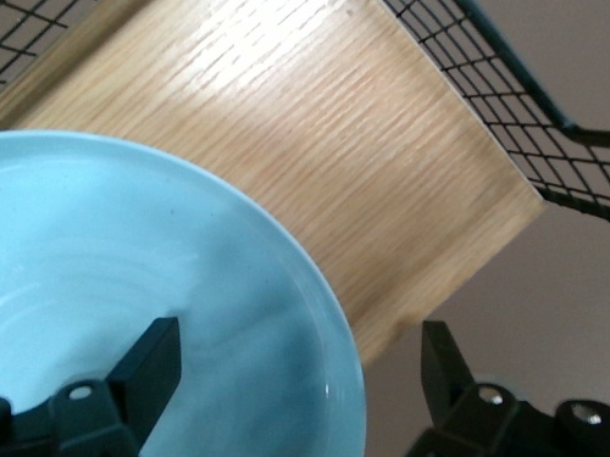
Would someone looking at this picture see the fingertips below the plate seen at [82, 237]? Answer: Yes.
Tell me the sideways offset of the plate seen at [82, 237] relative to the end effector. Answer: Left by 69 mm.
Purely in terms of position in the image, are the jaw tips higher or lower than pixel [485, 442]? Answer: Higher.
